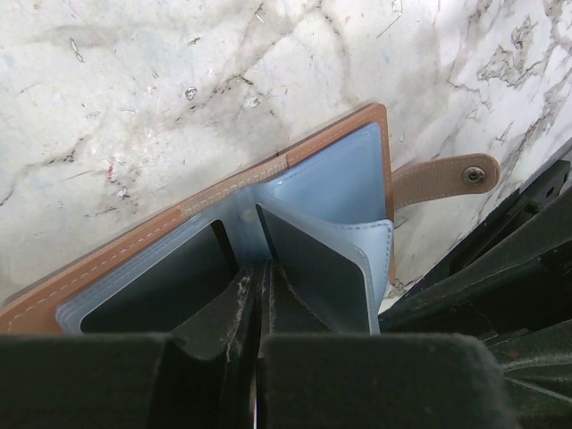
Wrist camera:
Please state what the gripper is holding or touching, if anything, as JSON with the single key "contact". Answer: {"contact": "an open wallet-like item with a brown edge and a light blue interior"}
How far is pixel x=476, y=113 away from the snap strap located at x=439, y=178, in cm? Round it. Answer in a sentence. Answer: The direct distance between pixel x=476, y=113 and the snap strap located at x=439, y=178 works out to 8 cm.
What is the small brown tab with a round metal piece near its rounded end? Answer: A strap with a snap fastener
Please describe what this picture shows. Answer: A black gripper reaches into an open, wallet-like item with brown stitched edges and a light blue interior, which lies on a white and grey marble-patterned surface.
Straight-line distance, pixel x=494, y=206 to pixel x=230, y=189, in cm? Round it. Tell me briefly. Answer: The estimated distance from pixel x=230, y=189 to pixel x=494, y=206 is 25 cm.
